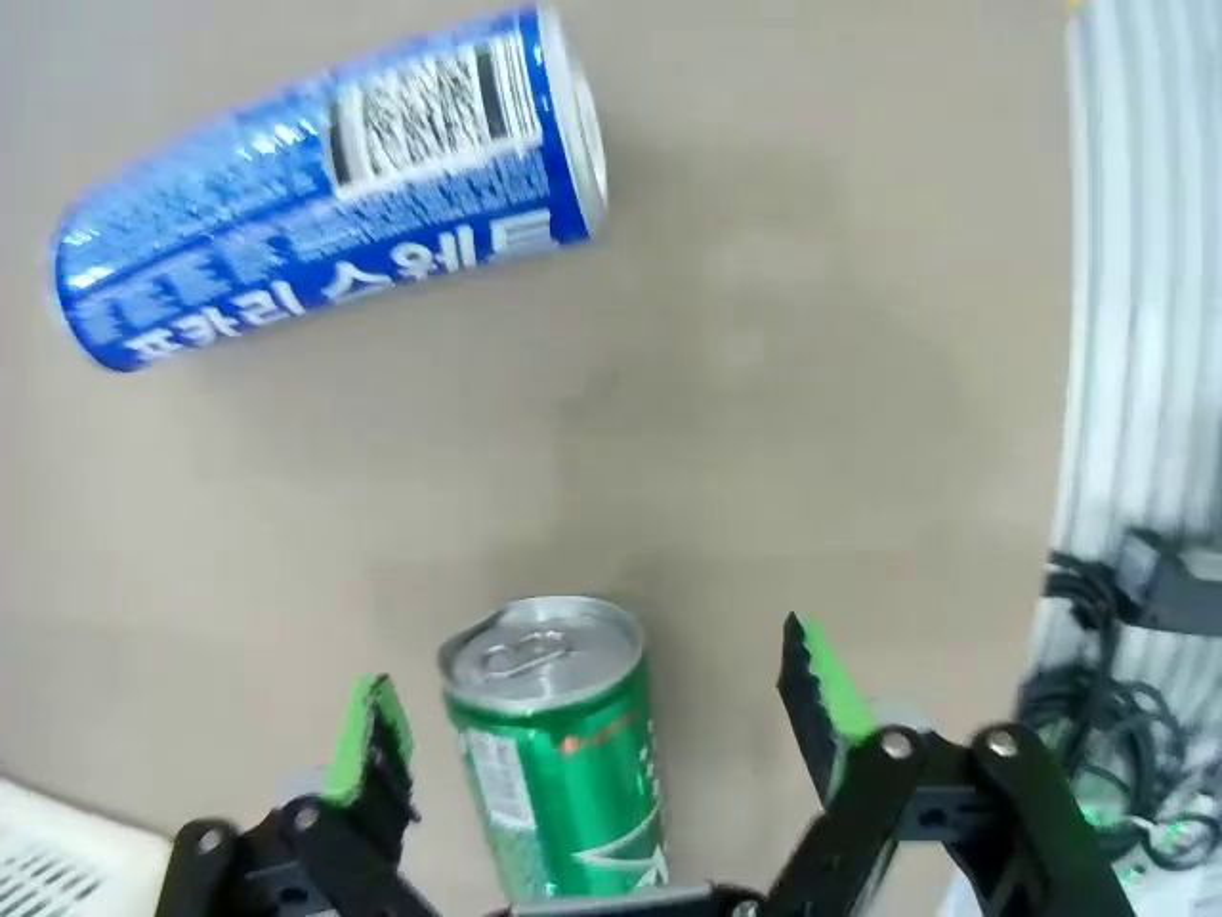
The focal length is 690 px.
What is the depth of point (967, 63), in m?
0.147
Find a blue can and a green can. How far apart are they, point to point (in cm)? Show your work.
Blue can: at (327, 190), depth ≈ 11.4 cm
Green can: at (556, 768), depth ≈ 15.3 cm
Offset across the image ≈ 12.9 cm
Depth offset = 15.3 - 11.4 = 3.9 cm
Total distance = sqrt(offset across the image^2 + depth offset^2) = sqrt(12.9^2 + 3.9^2) = 13.5 cm
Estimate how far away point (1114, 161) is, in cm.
26.4
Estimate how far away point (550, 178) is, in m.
0.116
